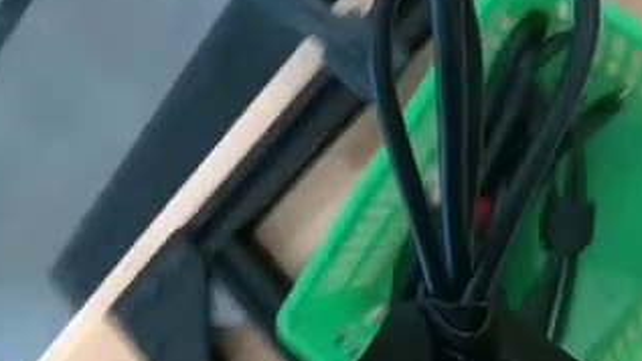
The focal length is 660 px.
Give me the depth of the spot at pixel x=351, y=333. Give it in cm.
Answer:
It's 24.4 cm away.
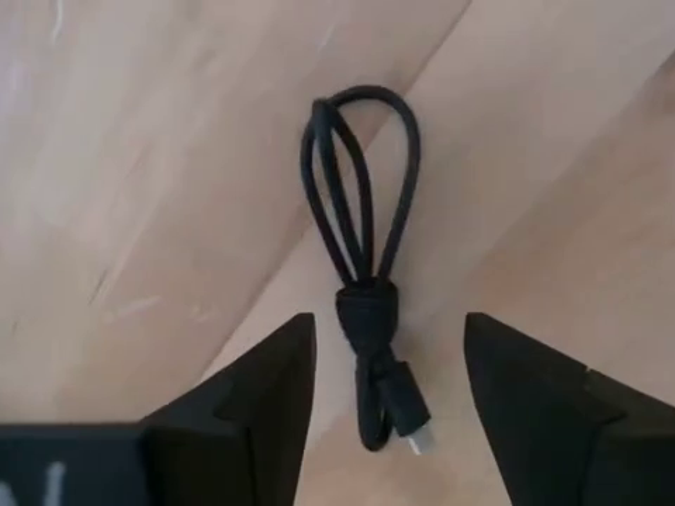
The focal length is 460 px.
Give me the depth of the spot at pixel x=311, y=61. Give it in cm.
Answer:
It's 13.1 cm away.
